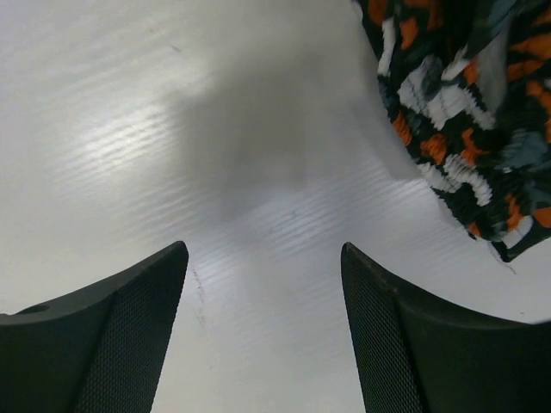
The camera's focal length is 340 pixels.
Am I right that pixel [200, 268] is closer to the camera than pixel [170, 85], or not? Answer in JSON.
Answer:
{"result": false}
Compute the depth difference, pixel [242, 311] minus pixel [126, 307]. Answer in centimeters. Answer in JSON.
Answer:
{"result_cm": 12.3}
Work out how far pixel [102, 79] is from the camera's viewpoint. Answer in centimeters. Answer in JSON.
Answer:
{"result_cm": 15.8}
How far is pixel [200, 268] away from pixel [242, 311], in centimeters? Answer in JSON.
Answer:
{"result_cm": 4.0}
